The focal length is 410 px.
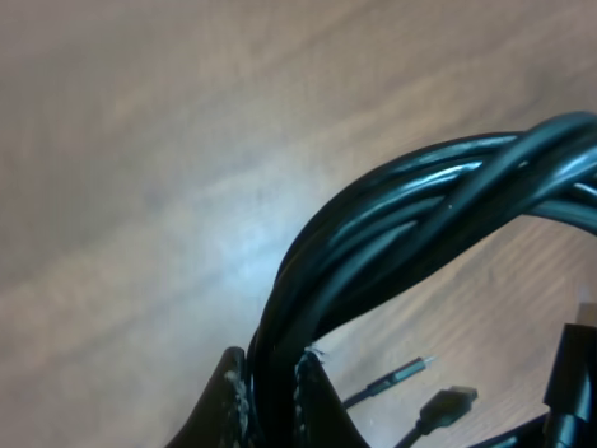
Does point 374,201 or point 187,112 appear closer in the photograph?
point 374,201

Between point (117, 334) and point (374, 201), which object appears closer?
point (374, 201)

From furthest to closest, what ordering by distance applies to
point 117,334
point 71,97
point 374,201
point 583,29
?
point 583,29, point 71,97, point 117,334, point 374,201

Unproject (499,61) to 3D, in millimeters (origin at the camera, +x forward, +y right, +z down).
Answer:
(468, 223, -181)

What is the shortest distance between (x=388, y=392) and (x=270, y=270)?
5.66 inches

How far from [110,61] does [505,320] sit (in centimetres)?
45.6

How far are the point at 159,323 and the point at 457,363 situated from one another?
0.850 ft

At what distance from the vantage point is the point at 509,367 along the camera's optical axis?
370 millimetres

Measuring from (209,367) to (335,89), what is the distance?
0.296m

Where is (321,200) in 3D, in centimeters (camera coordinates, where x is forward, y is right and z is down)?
(39.3, 2.1, -2.2)

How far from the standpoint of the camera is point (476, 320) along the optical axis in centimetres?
37.9

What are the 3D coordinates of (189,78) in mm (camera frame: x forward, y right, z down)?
(414, -111, -148)

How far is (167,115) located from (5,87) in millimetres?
160

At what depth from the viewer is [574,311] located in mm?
393

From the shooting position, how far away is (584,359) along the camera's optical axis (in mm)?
105

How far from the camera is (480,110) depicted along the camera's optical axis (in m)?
0.446

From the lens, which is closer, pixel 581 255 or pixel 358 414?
pixel 358 414

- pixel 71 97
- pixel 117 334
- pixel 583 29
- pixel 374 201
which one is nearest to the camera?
pixel 374 201

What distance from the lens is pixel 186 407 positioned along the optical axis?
12.88 inches

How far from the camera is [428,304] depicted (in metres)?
0.377

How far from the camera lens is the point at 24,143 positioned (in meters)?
0.373

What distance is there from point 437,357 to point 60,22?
0.494 m

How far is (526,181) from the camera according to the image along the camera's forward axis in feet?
0.263
